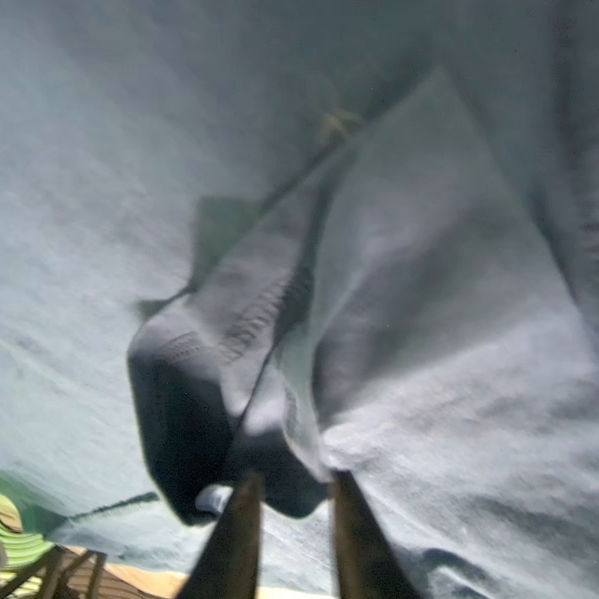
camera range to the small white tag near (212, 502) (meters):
0.144
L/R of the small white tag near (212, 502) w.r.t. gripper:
left
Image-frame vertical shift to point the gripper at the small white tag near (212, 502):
down
